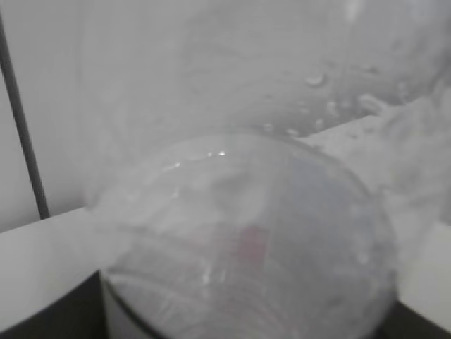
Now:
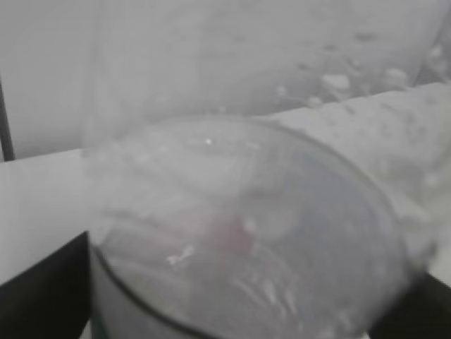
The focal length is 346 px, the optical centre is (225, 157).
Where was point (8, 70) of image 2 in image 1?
[38, 135]
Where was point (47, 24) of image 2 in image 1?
[71, 88]
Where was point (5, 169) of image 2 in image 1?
[40, 225]
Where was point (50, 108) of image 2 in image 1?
[79, 162]
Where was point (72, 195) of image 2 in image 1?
[104, 247]
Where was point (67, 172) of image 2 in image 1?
[98, 223]
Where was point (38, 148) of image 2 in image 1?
[70, 200]
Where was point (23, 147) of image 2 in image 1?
[57, 202]
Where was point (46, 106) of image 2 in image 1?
[75, 162]
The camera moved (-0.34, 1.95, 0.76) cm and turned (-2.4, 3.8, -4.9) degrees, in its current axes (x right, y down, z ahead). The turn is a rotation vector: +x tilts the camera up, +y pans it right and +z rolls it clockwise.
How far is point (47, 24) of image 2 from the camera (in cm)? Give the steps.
Same point in image 1: (71, 88)
Lens distortion: small
Without the rotation = (71, 88) rotated by (2.4, -3.8, 4.9) degrees = (48, 56)
Disparity in y = 56 - 24 = 32 px
Pixels from centre = 56 - 157 = -101 px
Depth = (focal length * move down - pixels from centre * move ahead) / disparity = (346 * 1.95 - (-101) * 0.76) / 32 = (674.7 - (-76.76)) / 32 = 751.46 / 32 = 23.5 cm
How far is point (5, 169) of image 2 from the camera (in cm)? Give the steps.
Same point in image 1: (40, 225)
Lens distortion: small
Without the rotation = (40, 225) rotated by (2.4, -3.8, 4.9) degrees = (6, 195)
Disparity in y = 195 - 169 = 26 px
Pixels from centre = 195 - 157 = 38 px
Depth = (focal length * move down - pixels from centre * move ahead) / disparity = (346 * 1.95 - 38 * 0.76) / 26 = (674.7 - 28.88) / 26 = 645.82 / 26 = 24.8 cm
